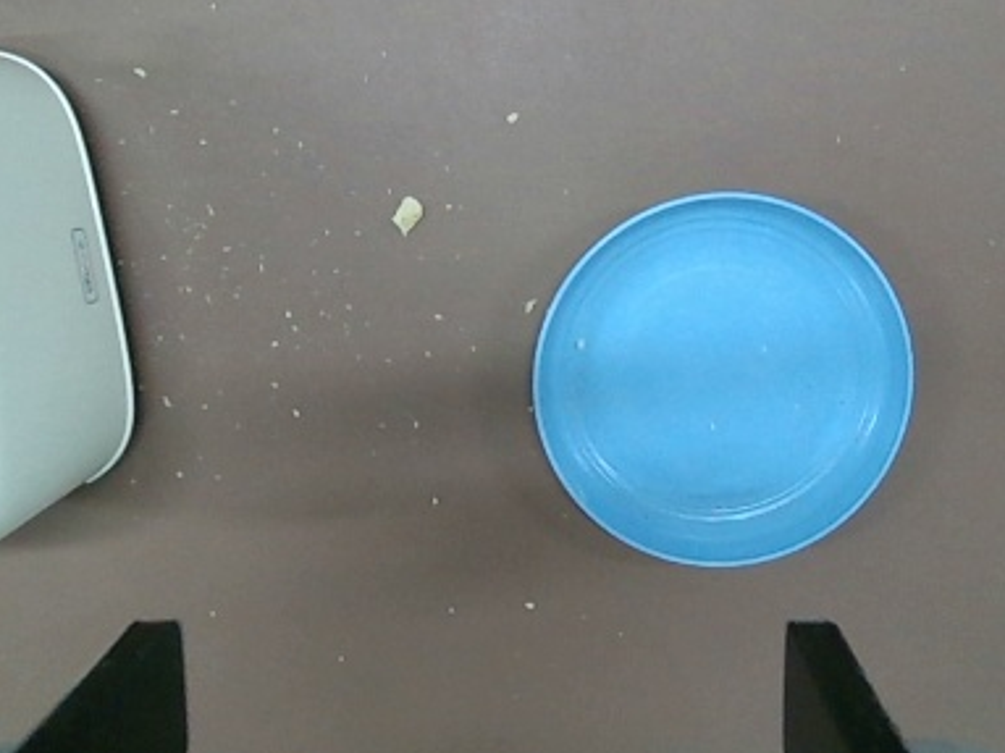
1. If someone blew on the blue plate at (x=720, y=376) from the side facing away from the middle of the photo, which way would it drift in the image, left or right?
left
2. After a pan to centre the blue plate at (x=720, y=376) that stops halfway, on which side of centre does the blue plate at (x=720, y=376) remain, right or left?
right
